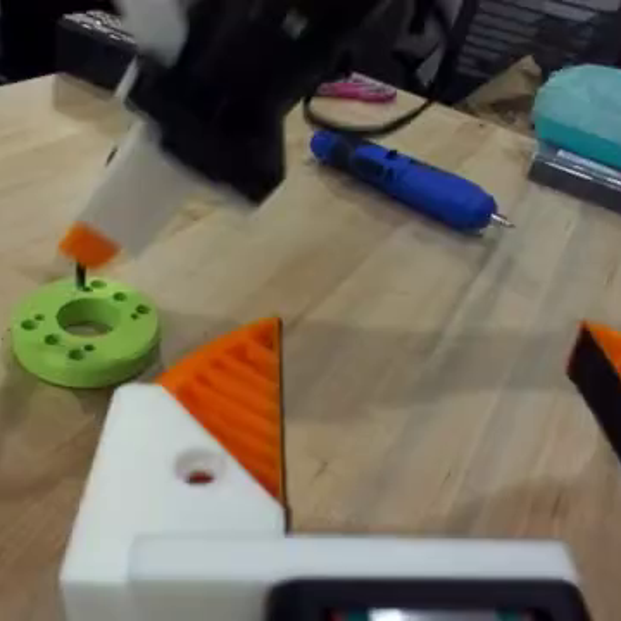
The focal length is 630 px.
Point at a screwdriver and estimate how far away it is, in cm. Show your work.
Pixel: (445, 197)
Endpoints: (314, 134), (508, 227)
Apparent size = √((508 − 314)² + (227 − 134)²) = 215 px
Actual size ≈ 22.5 cm
Depth = focal length × actual size ÷ apparent size = 630 × 22.5 ÷ 215 = 65.9 cm
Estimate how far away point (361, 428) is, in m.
0.39
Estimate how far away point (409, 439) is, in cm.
38.9
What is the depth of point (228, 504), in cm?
10.5
